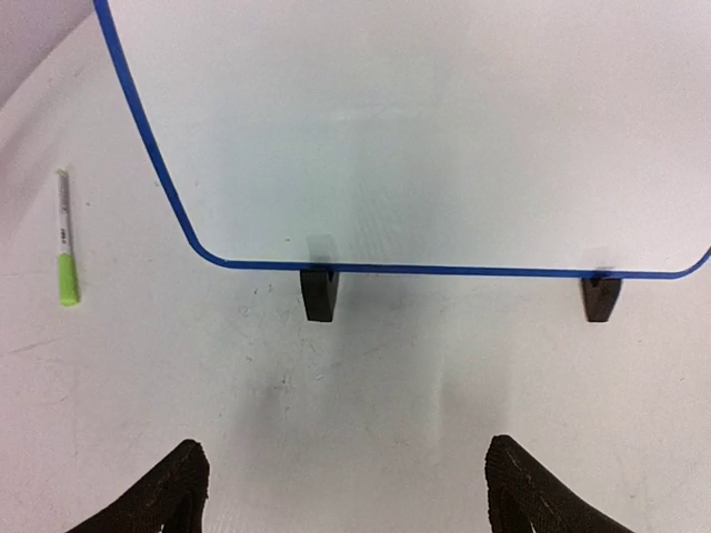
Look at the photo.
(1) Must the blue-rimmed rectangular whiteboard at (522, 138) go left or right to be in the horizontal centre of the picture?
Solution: left
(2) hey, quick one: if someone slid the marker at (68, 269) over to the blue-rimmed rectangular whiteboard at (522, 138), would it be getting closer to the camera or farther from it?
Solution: closer
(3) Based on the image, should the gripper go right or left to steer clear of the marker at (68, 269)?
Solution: right
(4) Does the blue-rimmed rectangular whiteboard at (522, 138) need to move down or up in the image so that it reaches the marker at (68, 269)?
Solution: down
